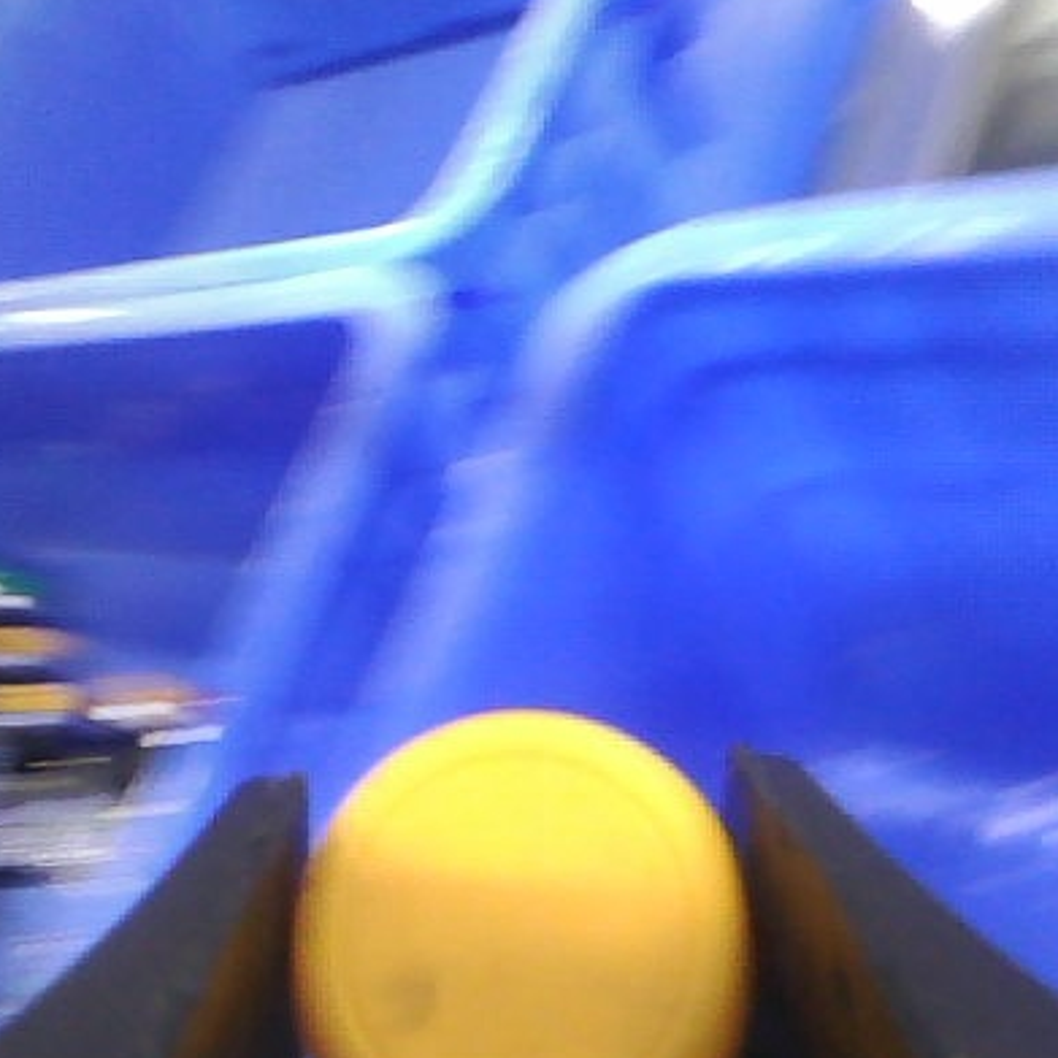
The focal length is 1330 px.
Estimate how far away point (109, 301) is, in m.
0.397
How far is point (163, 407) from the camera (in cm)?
42.3
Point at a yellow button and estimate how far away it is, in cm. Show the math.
Pixel: (520, 918)
Edges: (296, 947), (745, 947)
Apparent span = 745 − 296 = 449 px
Actual span ≈ 3.5 cm
Depth = focal length × actual span / apparent span = 1330 × 3.5 / 449 = 10.4 cm
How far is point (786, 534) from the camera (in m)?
0.342
